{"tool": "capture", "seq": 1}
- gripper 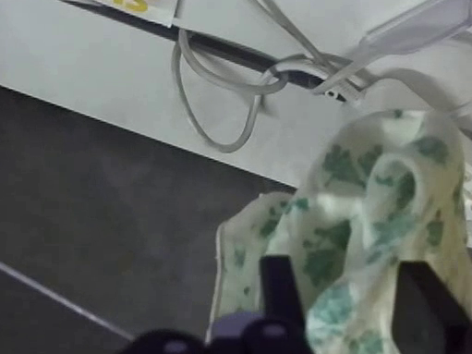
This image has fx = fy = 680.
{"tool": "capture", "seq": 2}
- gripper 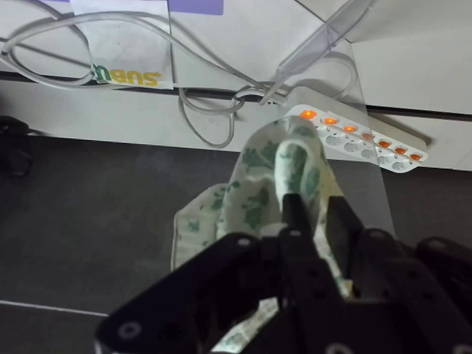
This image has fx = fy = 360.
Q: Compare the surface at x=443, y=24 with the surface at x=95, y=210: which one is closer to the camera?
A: In this photo, of the surface at x=443, y=24 and the surface at x=95, y=210, the one closer to the camera is the surface at x=443, y=24.
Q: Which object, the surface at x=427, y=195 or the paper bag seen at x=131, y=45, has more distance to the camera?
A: Of the surface at x=427, y=195 and the paper bag seen at x=131, y=45, the more remote from the camera is the surface at x=427, y=195.
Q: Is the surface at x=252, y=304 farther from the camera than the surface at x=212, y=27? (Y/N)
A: N.
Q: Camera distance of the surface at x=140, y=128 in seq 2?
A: Measured from the camera, the surface at x=140, y=128 in seq 2 is 709 mm away.
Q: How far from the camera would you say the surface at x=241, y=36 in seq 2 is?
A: From the lens, the surface at x=241, y=36 in seq 2 is about 513 mm away.
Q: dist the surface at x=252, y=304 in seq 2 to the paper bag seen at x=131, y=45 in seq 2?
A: The vector from the surface at x=252, y=304 in seq 2 to the paper bag seen at x=131, y=45 in seq 2 has a length of 490 mm.
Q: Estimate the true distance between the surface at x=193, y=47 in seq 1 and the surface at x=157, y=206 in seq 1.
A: The vector from the surface at x=193, y=47 in seq 1 to the surface at x=157, y=206 in seq 1 has a length of 191 mm.
